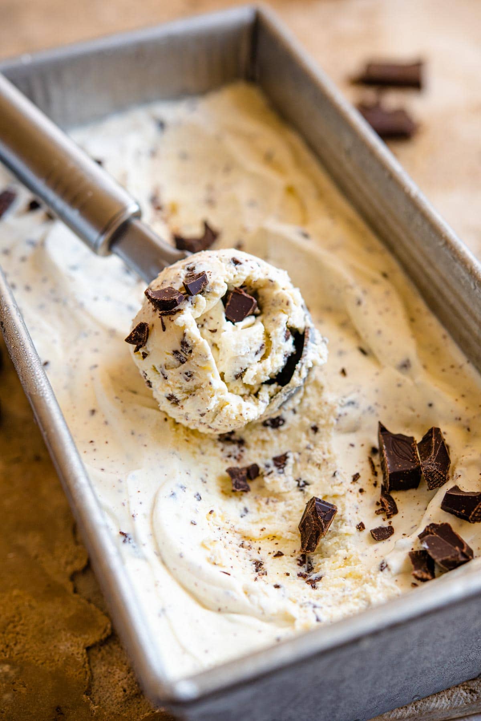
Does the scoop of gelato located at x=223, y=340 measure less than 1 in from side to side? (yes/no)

no

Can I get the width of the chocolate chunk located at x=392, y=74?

Something like 0.4 in.

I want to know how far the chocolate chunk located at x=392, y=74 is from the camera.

I'd say 17.4 in.

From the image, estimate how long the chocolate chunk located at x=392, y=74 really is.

Estimated 1.1 in.

